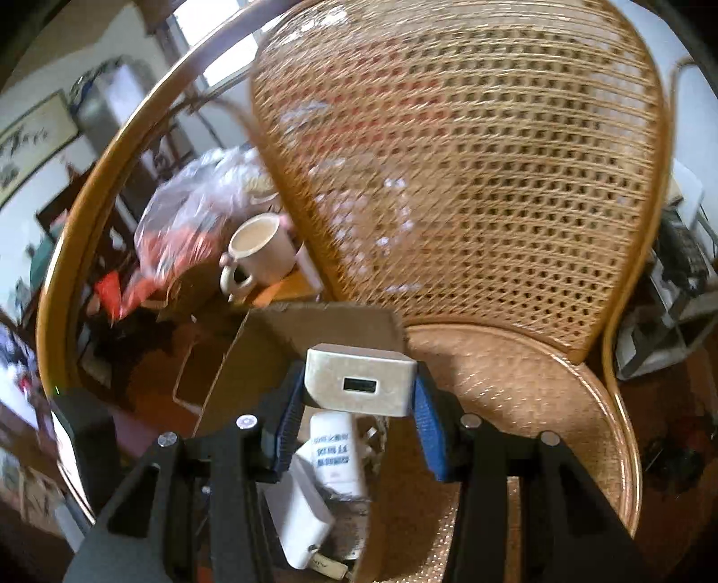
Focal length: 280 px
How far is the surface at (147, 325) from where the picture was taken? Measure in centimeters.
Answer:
121.7 centimeters
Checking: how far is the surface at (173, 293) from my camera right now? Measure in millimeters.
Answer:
394 millimeters
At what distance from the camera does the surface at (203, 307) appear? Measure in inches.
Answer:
19.7 inches
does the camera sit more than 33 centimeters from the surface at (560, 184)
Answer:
No
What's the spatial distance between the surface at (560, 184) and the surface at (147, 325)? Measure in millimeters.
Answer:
1719 millimeters
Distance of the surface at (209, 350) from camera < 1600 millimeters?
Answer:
Yes
